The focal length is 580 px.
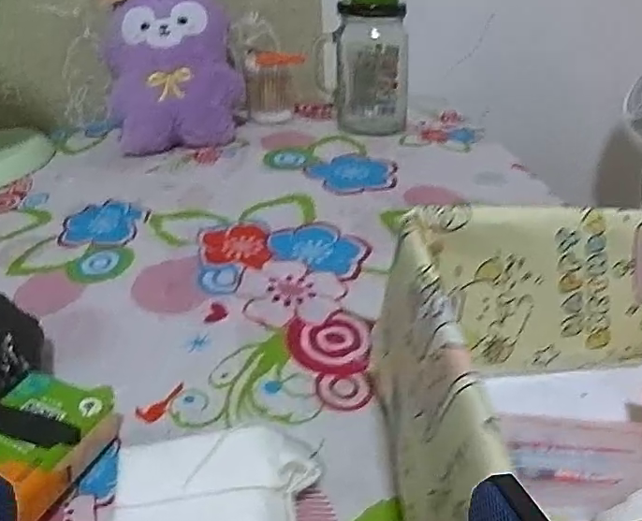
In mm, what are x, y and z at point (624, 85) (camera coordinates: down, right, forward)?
(-280, 481, 787)

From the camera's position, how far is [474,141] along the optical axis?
613mm

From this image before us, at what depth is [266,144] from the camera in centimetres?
59.7

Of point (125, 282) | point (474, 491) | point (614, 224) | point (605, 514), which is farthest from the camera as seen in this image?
point (125, 282)

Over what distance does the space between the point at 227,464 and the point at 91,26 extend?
612 millimetres

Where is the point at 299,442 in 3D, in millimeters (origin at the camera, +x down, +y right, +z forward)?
(84, -9, 256)

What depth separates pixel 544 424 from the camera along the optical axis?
9.01 inches

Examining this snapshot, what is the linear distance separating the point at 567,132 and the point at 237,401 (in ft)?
2.407

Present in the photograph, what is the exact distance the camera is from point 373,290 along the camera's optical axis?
0.364m

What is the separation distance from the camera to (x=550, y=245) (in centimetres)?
24.1

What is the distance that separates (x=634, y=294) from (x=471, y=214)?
0.103 m

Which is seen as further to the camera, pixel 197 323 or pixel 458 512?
pixel 197 323

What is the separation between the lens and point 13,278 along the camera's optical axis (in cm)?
38.2

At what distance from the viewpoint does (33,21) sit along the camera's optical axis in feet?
2.009

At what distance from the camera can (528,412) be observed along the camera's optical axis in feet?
0.855

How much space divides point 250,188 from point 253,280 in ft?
0.485

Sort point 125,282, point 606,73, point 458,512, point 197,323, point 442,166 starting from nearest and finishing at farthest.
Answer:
point 458,512, point 197,323, point 125,282, point 442,166, point 606,73

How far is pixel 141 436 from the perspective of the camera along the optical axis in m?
0.259

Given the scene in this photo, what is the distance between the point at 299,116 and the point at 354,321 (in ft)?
1.332

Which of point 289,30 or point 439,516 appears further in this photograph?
point 289,30

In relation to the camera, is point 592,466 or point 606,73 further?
point 606,73

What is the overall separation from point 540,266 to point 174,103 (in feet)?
1.422

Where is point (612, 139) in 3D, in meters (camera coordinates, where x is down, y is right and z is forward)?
(-0.201, 0.473, 0.833)
